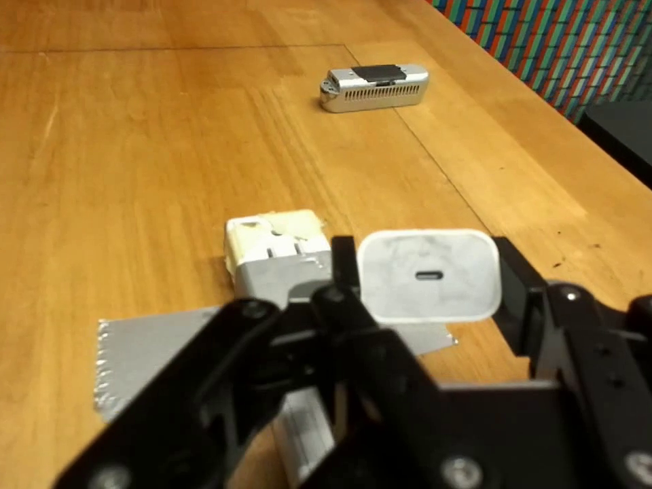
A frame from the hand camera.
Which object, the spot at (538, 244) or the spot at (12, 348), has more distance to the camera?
the spot at (538, 244)
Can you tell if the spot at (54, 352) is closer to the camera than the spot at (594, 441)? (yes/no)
no
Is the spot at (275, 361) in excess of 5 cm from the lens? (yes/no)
yes
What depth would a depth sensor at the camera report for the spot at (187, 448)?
7.9 cm
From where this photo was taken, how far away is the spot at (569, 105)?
111.5 cm
